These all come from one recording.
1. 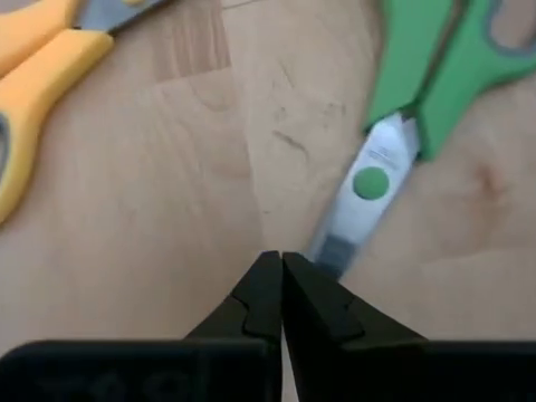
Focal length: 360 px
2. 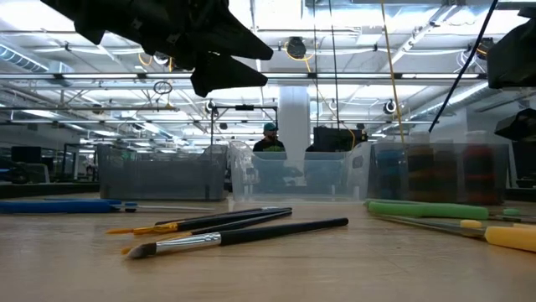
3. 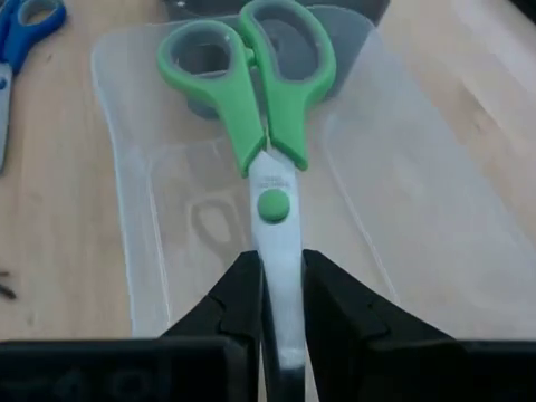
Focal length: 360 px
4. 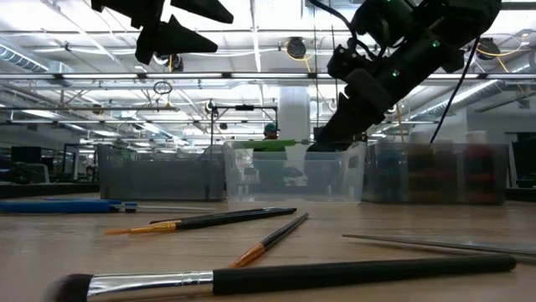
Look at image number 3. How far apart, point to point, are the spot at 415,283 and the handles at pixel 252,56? Approximately 14.7 centimeters.
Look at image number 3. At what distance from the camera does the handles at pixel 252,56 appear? Approximately 13.0 centimeters.
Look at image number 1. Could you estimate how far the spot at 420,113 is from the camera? Approximately 10.7 centimeters.
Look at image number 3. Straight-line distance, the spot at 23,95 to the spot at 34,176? Approximately 7.7 centimeters.
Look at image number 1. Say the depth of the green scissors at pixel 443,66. Approximately 10.8 centimeters.
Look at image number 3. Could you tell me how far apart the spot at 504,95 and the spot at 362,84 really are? Approximately 11.4 centimeters.
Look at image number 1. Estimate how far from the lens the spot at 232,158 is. Approximately 11.1 centimeters.
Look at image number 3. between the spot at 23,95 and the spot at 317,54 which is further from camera The spot at 23,95.
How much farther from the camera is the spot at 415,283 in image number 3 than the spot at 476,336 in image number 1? 9.4 centimeters.
